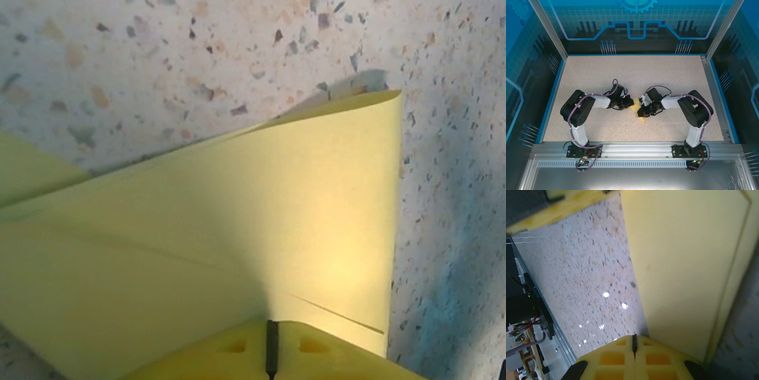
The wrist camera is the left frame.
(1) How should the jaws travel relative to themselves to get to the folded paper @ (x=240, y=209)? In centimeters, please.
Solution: 0.5 centimetres left, 3.1 centimetres up, 0.1 centimetres forward
